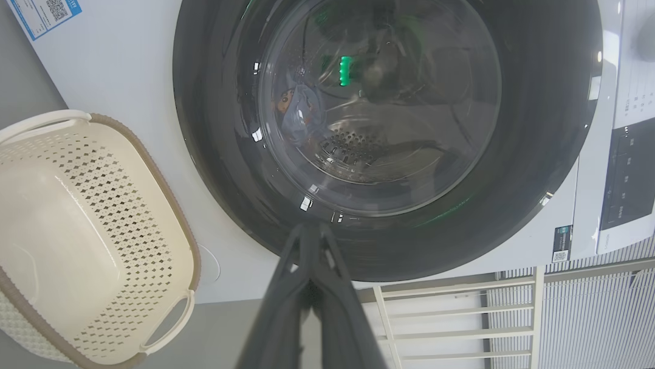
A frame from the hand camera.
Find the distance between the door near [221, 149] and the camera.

39.4 centimetres

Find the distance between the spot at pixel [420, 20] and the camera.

35.1 centimetres

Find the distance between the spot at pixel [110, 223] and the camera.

47.6 centimetres

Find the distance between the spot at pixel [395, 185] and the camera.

43.2 centimetres

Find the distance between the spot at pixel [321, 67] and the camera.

40.8 centimetres

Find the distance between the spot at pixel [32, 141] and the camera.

32.6 centimetres

